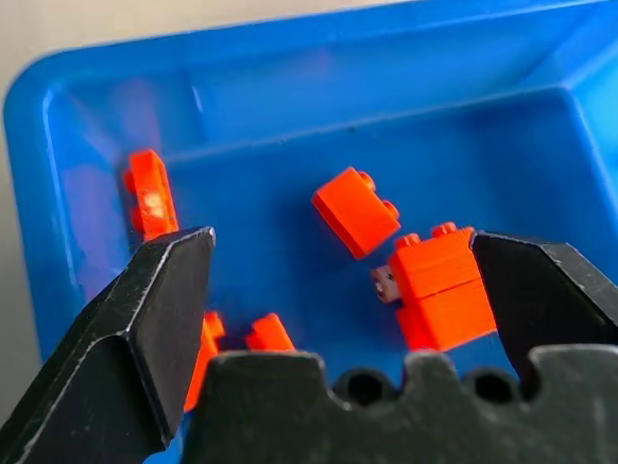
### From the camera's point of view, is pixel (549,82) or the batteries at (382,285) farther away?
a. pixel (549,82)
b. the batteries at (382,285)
a. pixel (549,82)

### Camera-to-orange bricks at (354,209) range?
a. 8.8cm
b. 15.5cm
b. 15.5cm

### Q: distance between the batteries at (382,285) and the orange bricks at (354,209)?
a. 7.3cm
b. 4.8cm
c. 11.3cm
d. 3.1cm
d. 3.1cm

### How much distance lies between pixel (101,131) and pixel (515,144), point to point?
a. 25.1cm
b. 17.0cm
b. 17.0cm

